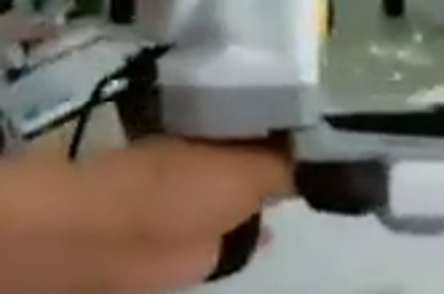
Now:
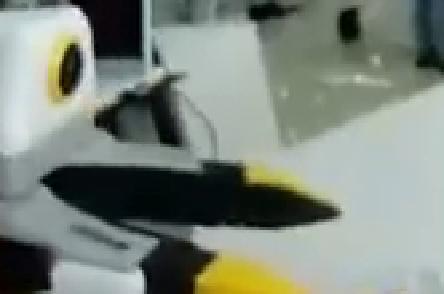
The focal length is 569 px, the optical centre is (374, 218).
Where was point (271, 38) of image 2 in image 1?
hidden
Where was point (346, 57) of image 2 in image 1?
[388, 33]
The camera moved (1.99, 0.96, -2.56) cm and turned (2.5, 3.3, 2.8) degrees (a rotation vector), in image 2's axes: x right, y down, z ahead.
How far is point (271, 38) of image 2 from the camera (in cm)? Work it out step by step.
Match in image 1: hidden, so can't triangulate
Depth ≈ 498.1 cm
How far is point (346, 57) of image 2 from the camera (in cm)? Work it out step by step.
Match in image 1: (388, 33)
Lens distortion: too large to triangulate
Depth ≈ 458.1 cm
